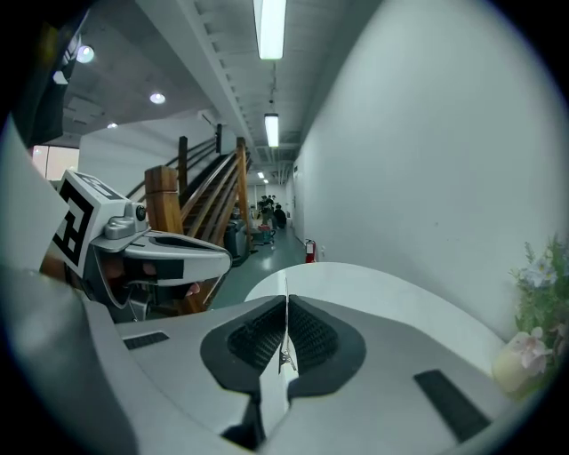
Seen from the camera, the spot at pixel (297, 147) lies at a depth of 3.16 meters.
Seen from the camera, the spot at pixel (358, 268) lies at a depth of 0.54 meters.
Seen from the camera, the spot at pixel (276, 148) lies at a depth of 3.34 meters.
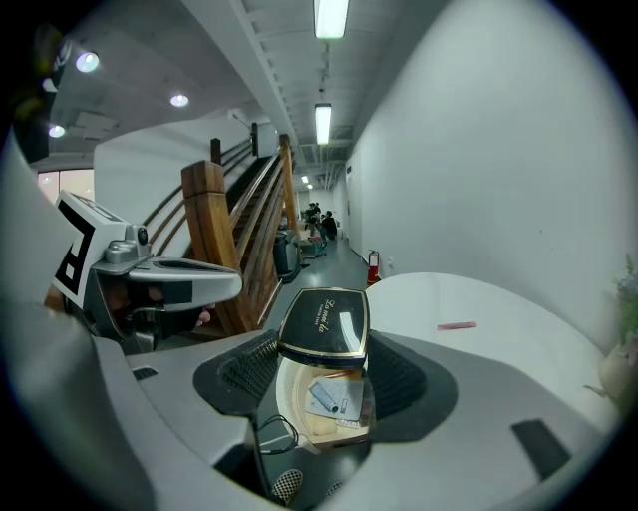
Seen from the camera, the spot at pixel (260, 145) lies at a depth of 3.83 meters.
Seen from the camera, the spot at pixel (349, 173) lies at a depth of 3.15 meters.
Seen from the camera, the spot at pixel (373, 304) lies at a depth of 0.40 meters.
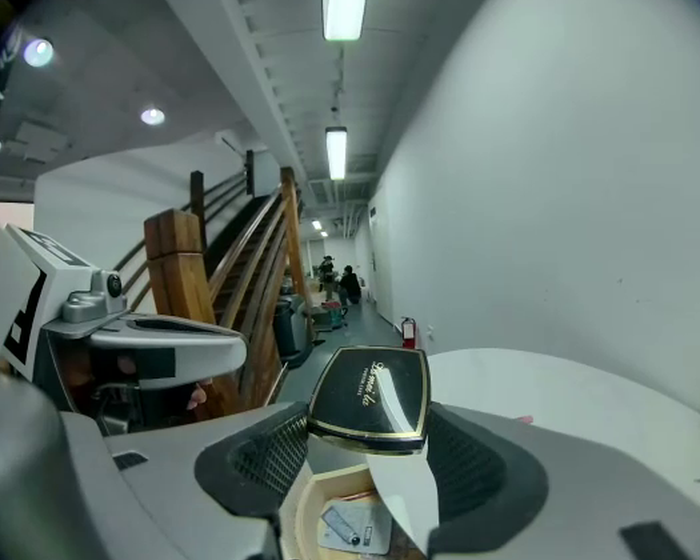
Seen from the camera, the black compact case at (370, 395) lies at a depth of 0.09 meters.
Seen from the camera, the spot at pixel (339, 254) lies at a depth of 5.02 meters.
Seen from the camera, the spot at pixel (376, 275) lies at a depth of 3.72 meters.
